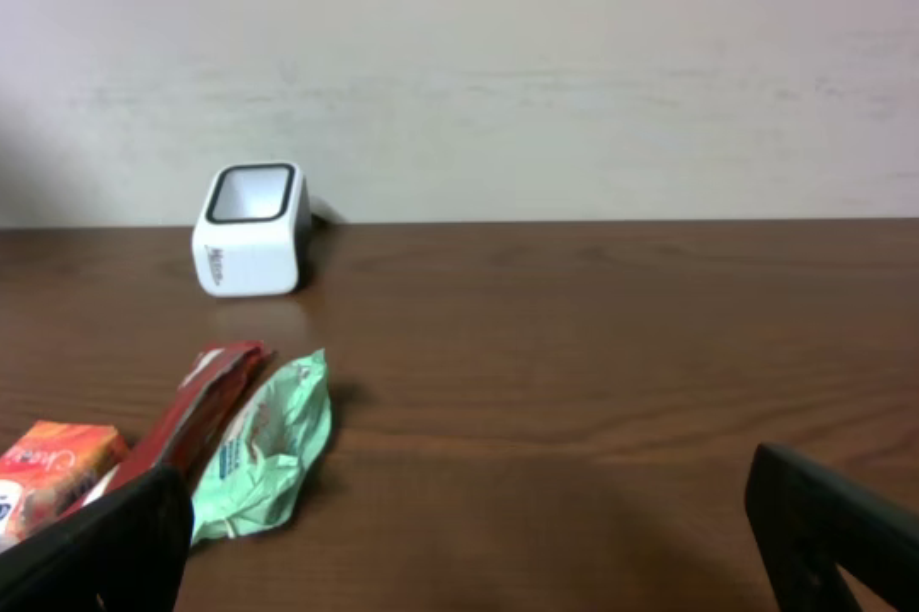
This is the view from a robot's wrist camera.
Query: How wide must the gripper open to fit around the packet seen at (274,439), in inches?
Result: ~1.9 inches
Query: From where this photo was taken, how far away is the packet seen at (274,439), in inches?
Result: ~11.3 inches
